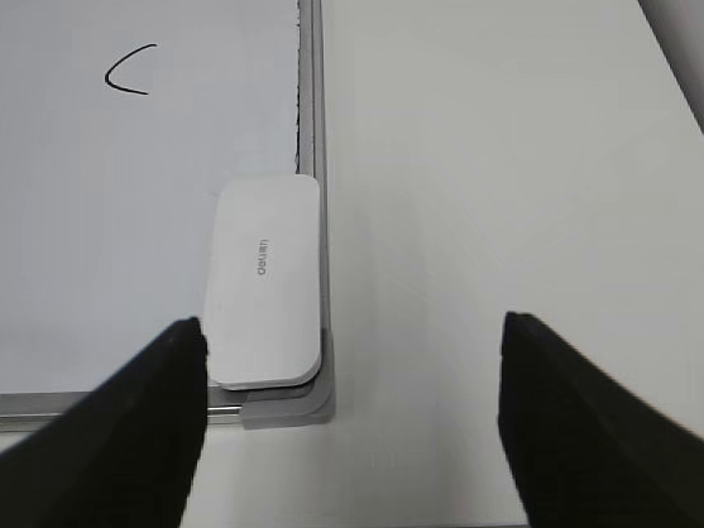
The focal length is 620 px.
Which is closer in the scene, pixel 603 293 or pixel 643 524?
pixel 643 524

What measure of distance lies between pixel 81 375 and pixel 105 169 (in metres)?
0.148

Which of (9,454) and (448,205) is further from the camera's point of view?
(448,205)

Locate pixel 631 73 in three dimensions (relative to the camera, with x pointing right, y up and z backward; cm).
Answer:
(21.7, 14.8, -47.5)

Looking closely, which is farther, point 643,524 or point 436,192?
point 436,192

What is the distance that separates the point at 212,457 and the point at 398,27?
1.188 feet

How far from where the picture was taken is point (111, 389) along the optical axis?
9.2 centimetres

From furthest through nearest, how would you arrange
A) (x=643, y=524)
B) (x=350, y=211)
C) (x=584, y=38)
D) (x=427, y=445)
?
(x=584, y=38)
(x=350, y=211)
(x=427, y=445)
(x=643, y=524)

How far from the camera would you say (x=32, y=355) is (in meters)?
0.348

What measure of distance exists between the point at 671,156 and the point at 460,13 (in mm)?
207

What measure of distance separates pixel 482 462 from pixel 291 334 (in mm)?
117

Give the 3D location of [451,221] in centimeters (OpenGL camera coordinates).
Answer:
(6.5, 2.8, -40.2)

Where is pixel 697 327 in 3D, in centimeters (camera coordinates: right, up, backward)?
(19.9, -3.7, -36.2)

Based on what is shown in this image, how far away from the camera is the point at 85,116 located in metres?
0.445

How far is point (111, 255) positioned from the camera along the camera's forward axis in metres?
0.383

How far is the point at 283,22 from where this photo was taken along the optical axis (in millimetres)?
502

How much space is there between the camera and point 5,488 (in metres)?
0.070

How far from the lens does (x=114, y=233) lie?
1.283 feet

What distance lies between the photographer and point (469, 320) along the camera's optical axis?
365mm

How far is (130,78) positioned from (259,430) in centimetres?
28.9

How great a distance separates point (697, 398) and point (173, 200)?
330 mm

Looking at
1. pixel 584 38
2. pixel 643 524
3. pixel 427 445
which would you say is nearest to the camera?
pixel 643 524

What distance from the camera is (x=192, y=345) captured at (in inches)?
4.34
